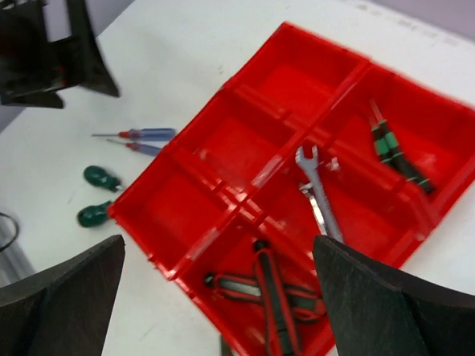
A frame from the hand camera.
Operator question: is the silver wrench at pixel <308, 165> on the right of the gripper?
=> yes
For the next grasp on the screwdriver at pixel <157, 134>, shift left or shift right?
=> left
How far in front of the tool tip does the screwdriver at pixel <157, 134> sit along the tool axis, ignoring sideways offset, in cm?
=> 33.9 cm
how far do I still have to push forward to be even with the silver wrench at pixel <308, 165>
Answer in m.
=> 0.192 m
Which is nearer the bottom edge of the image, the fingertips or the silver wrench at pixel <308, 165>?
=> the fingertips
